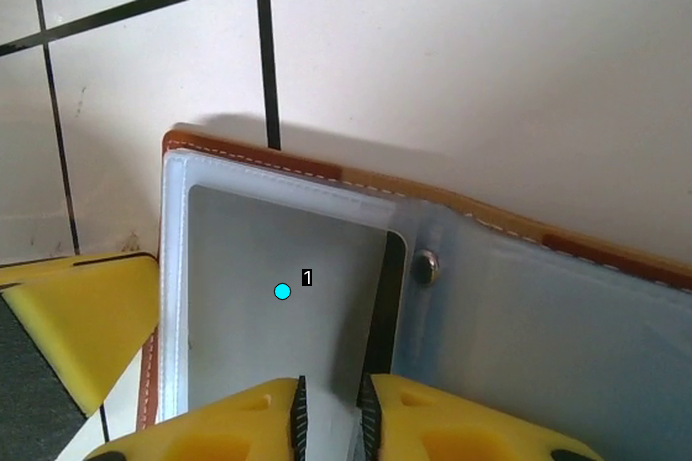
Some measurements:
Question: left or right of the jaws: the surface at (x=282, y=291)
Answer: left

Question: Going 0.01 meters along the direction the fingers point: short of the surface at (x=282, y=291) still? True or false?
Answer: true

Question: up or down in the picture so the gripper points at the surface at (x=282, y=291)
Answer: up

